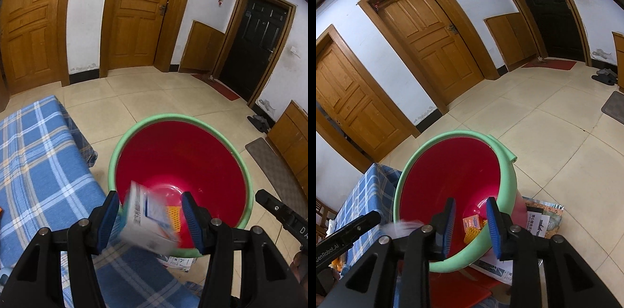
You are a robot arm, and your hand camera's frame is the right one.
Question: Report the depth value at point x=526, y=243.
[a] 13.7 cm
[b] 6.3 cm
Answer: b

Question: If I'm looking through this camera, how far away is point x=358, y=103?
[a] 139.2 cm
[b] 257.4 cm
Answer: a

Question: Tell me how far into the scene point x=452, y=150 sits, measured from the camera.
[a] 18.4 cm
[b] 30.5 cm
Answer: b

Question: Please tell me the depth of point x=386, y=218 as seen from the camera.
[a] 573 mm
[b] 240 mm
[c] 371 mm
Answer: b

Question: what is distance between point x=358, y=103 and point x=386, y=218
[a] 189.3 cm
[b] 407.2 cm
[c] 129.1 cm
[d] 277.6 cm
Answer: a

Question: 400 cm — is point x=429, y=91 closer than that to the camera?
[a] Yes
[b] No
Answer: a

